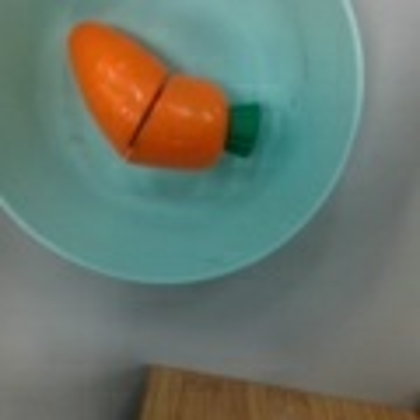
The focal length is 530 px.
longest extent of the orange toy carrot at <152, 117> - 6.0cm.
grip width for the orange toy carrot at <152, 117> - 3.3cm.
